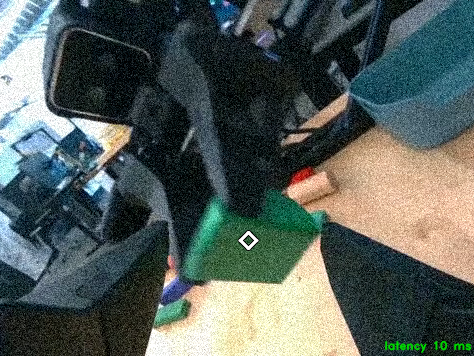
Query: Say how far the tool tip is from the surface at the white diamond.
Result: Around 0.9 cm.
